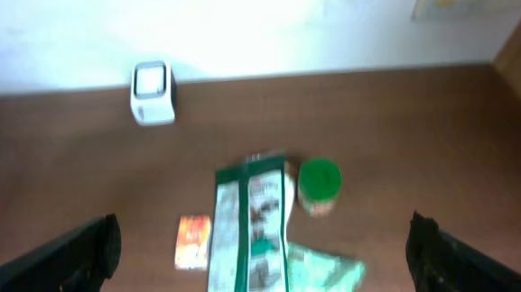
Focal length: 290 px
Say how far the tool tip is from the green-lidded jar at pixel (320, 175). Use centimetres.
=> 38.2 cm
How far does the teal plastic packet at pixel (254, 197) sit to either side of the jaws? Use centimetres.
=> 0.6 cm to the left
